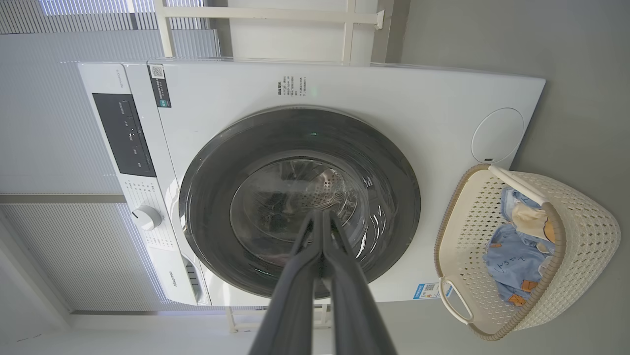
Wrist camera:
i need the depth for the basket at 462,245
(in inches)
Roughly 21.2 inches from the viewpoint.
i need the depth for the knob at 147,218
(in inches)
Roughly 19.0 inches from the viewpoint.
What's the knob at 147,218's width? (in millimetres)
Maybe 52 millimetres.
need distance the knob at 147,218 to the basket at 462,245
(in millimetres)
Straight line: 674 millimetres.
